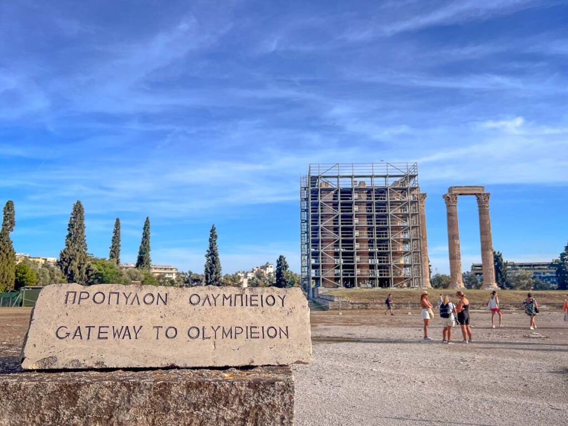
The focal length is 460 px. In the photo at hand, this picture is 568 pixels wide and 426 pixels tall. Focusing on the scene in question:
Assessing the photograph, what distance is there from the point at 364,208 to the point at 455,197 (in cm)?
1586

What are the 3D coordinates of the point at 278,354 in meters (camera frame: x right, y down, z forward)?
(-0.05, 1.32, 4.32)

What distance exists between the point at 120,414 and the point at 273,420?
1.18m

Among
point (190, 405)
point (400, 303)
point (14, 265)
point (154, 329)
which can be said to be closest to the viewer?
point (190, 405)

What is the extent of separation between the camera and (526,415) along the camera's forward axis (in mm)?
6152

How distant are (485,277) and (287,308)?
5698 cm

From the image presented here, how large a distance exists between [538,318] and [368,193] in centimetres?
4678

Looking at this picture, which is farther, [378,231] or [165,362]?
[378,231]

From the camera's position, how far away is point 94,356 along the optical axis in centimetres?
410

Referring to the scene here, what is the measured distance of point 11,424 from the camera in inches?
137

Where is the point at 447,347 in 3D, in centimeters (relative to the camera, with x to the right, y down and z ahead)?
(451, 371, 1272)

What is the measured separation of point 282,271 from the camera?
261 ft

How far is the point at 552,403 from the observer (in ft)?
22.1

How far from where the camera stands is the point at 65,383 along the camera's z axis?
11.7ft

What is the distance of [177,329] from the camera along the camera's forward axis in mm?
4328

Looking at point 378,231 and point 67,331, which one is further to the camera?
point 378,231

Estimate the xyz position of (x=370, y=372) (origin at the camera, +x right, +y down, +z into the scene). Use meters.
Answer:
(1.70, 3.15, 9.10)

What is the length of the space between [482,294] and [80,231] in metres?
58.6

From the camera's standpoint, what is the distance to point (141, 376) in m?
3.76

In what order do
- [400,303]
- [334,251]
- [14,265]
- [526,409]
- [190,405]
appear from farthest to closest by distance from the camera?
1. [334,251]
2. [14,265]
3. [400,303]
4. [526,409]
5. [190,405]

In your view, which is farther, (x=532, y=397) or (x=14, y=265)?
(x=14, y=265)

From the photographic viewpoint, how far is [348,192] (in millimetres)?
71188

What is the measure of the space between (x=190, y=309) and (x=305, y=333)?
1.14m
